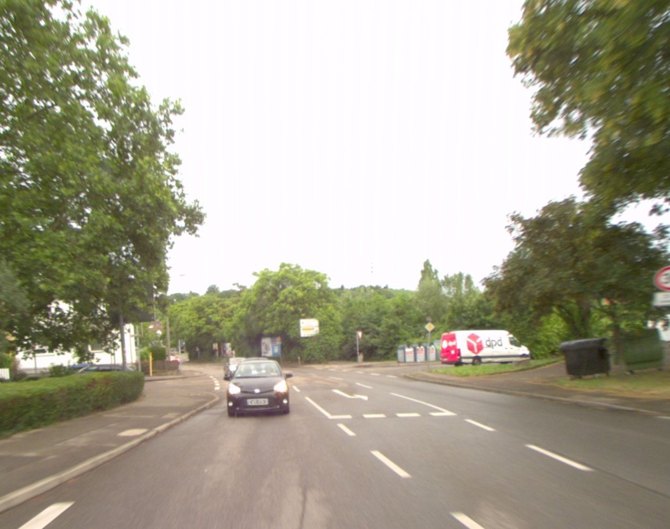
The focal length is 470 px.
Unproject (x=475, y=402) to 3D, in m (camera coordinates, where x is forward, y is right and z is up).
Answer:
(14.69, 4.16, -4.21)

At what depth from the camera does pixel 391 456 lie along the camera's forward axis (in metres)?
7.23

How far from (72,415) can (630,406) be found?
44.4ft

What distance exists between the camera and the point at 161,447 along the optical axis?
8.20m

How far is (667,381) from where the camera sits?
1539cm

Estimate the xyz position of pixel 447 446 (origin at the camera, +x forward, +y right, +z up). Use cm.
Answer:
(790, 184, -304)

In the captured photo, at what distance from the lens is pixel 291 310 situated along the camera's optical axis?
52.8 metres

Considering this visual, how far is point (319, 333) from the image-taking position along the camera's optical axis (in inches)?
1969

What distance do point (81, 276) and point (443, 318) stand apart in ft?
145

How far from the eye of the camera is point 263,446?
8.08 metres

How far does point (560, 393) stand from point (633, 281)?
3.74 m

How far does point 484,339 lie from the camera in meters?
35.6

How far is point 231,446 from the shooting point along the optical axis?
8.25 m

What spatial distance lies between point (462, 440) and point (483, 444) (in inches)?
14.8

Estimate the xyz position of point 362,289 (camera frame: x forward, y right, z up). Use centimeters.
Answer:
(6932, 331, -381)

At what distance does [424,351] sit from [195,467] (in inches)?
1581

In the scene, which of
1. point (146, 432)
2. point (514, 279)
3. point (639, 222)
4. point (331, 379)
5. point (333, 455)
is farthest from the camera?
point (331, 379)

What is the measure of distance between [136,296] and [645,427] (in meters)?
13.3

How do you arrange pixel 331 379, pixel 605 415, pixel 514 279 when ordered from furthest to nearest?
1. pixel 331 379
2. pixel 514 279
3. pixel 605 415

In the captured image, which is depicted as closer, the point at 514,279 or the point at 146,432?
the point at 146,432

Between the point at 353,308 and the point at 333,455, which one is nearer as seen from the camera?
the point at 333,455

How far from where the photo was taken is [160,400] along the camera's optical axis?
56.3ft

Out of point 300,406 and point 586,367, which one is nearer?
point 300,406
